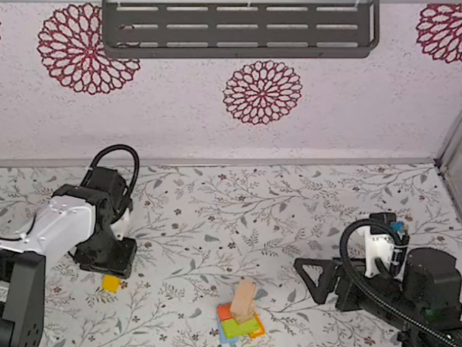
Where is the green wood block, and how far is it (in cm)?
(233, 329), 94.7 cm
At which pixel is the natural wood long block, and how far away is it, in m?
(243, 305), 0.890 m
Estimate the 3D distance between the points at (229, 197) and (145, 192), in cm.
18.8
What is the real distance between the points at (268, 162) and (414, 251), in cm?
62.3
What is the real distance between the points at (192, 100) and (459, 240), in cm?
63.3
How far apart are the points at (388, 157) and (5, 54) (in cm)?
90.2
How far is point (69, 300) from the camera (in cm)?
101.2
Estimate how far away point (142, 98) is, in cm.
115.3
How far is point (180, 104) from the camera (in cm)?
116.6
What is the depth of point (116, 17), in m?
0.95
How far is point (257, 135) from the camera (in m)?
1.25
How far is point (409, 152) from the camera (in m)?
1.28
